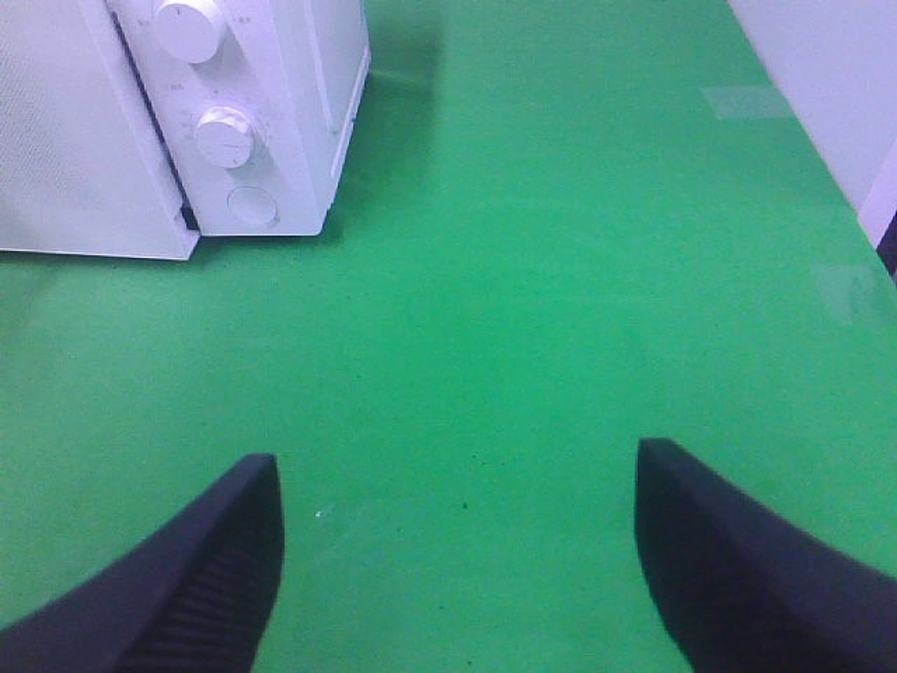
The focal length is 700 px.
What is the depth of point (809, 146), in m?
0.61
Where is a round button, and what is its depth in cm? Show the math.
Location: (188, 27)
Edges: (154, 31), (224, 31)
Size in the image = 224 − 154 = 70 px
True size ≈ 3.9 cm
Distance = focal length × true size ÷ size in the image = 700 × 3.9 ÷ 70 = 39.0 cm
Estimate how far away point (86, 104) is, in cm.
45.6
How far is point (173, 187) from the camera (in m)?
0.51
